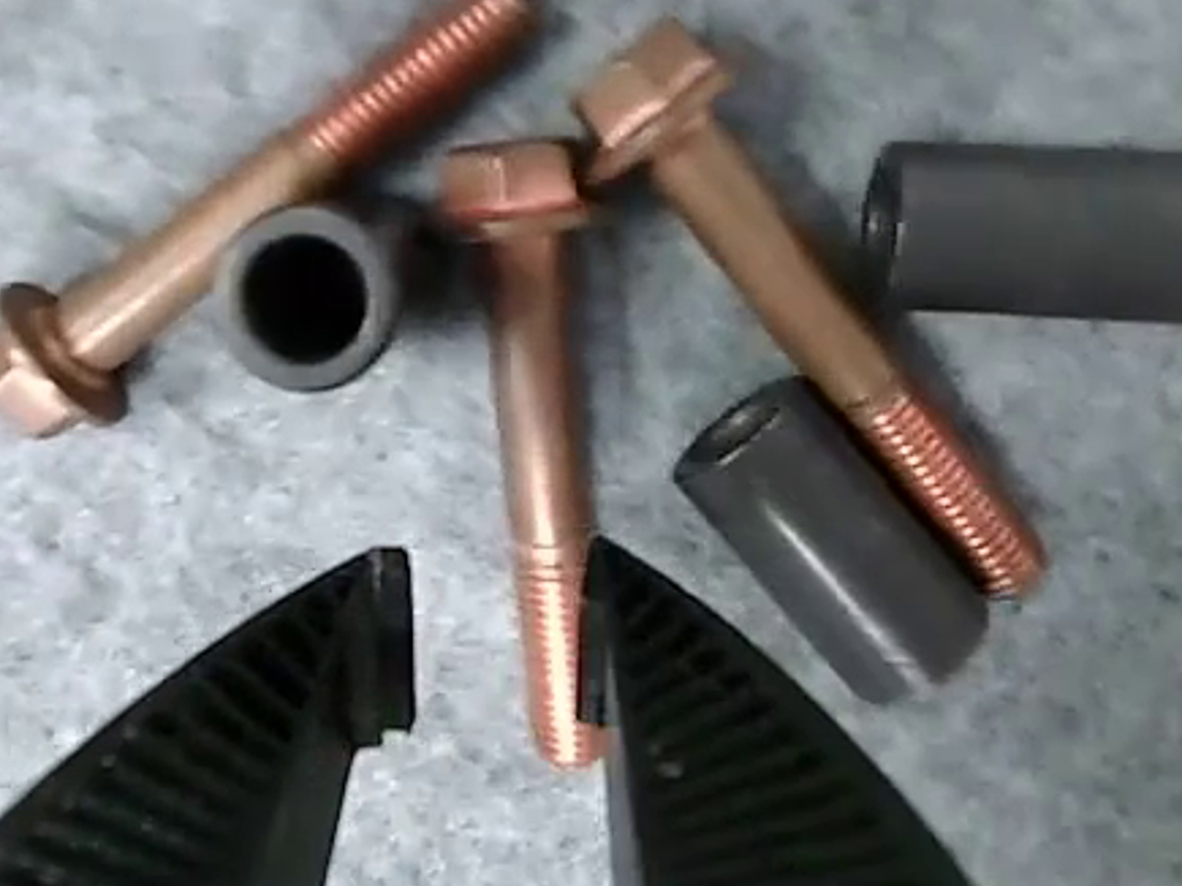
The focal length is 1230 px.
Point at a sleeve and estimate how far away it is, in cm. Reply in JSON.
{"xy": [308, 297], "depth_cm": 14.1}
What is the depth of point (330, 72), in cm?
14.9
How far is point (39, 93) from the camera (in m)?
0.154
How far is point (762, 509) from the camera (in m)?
0.138
